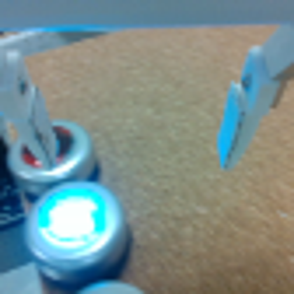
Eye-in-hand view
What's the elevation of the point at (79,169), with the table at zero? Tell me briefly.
Its height is 3.0 centimeters.
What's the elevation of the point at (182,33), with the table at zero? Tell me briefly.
Its height is 0.0 centimeters.
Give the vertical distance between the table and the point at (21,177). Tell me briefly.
It's 3.3 centimeters up.
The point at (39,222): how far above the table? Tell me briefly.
It's 4.3 centimeters up.
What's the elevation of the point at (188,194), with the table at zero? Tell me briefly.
It's 0.0 centimeters up.
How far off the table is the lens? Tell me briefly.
It's 24.5 centimeters up.
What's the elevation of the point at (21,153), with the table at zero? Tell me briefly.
It's 3.9 centimeters up.
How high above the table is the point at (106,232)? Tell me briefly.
Its height is 3.7 centimeters.
